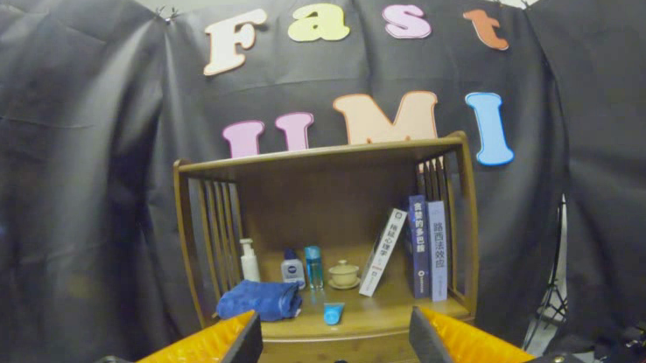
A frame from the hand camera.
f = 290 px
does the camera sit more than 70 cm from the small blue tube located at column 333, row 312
nope
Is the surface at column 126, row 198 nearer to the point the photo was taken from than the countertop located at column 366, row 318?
nope
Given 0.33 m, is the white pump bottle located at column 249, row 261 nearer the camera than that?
nope
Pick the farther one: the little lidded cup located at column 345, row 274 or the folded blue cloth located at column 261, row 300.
the little lidded cup
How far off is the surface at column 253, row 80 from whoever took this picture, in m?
0.951 m
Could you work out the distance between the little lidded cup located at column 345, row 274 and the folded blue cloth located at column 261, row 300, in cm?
25.3 cm
